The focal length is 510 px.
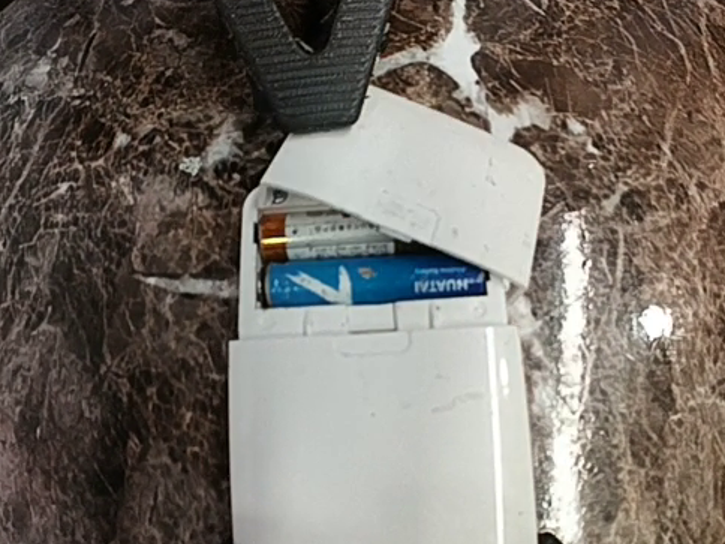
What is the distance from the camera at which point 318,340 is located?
0.301ft

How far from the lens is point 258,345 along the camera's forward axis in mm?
92

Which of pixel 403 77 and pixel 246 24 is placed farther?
pixel 403 77

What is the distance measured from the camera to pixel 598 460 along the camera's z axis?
9.8cm

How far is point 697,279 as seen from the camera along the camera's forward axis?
10.9 centimetres

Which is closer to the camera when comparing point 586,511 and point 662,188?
point 586,511

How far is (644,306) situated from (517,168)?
0.147ft

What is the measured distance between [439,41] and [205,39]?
6.8cm

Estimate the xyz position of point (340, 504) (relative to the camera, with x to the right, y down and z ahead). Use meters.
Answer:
(-0.004, 0.039, 0.082)

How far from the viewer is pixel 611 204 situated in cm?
11.6

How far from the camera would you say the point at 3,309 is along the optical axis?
11.4 centimetres

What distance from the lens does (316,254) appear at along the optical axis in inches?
3.93

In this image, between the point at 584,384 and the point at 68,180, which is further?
the point at 68,180

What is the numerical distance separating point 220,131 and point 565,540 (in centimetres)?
12.7

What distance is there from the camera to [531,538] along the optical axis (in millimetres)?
78

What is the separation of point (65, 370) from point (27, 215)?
4.7cm

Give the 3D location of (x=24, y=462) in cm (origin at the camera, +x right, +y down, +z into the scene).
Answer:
(-8.4, 4.6, 10.2)

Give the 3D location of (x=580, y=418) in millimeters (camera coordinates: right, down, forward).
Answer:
(47, 31, 101)

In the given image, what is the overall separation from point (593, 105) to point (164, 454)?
0.14m

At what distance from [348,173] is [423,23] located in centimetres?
6.7

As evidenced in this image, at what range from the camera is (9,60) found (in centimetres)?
14.3
